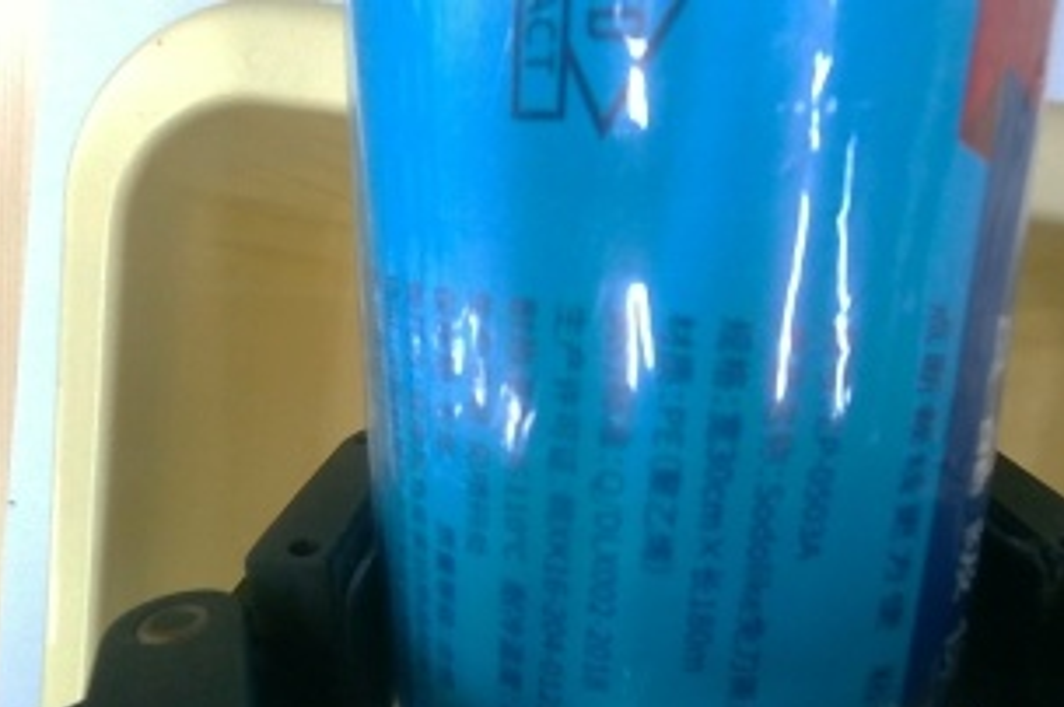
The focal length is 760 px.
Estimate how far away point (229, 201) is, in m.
0.128
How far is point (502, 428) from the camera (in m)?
0.061
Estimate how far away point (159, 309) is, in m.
0.119
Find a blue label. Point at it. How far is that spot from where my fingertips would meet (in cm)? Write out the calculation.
Where the fingertips would meet: pixel (646, 470), depth ≈ 11.4 cm
Blue label: pixel (687, 274), depth ≈ 5.5 cm
Forward = object depth − fingertip depth = 5.5 − 11.4 = -5.9 cm
Right of the fingertips ≈ -0.2 cm
Down from the fingertips ≈ -1.8 cm
Distance = √(forward² + right² + down²) = √((-5.9)² + (-0.2)² + (-1.8)²) = 6.2 cm
